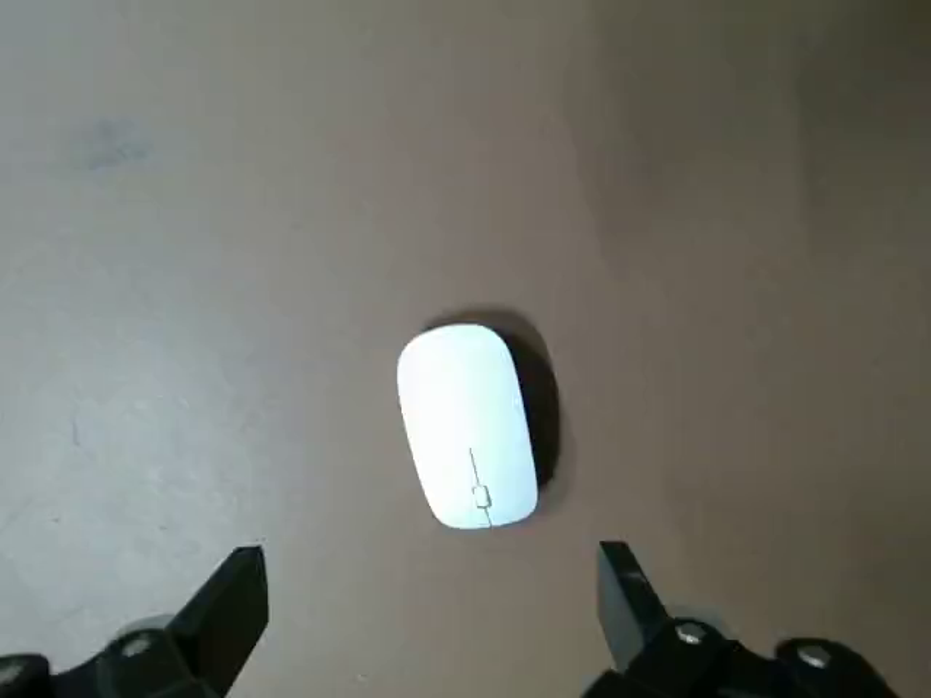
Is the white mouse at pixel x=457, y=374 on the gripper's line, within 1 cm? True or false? false
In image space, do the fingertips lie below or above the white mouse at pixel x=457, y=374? below
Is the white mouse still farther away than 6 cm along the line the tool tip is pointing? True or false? true
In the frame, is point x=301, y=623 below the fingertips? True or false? true
